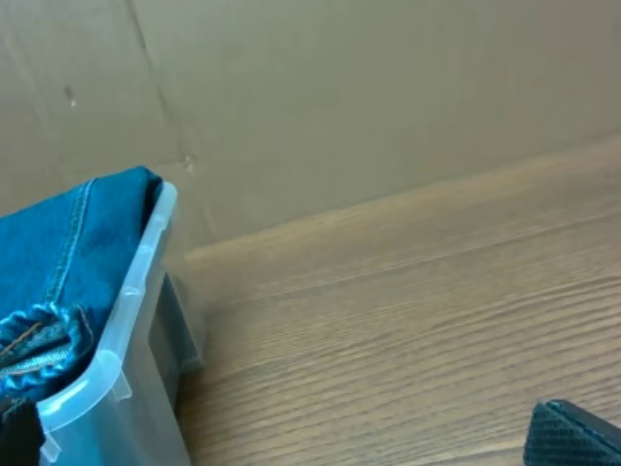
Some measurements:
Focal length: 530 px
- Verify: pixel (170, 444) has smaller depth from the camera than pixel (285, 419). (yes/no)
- Yes.
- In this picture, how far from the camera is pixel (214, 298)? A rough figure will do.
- About 53 cm.
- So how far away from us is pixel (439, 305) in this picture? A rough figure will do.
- About 42 cm.
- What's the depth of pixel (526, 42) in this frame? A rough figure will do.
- About 59 cm.
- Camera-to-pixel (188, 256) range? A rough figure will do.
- About 64 cm.
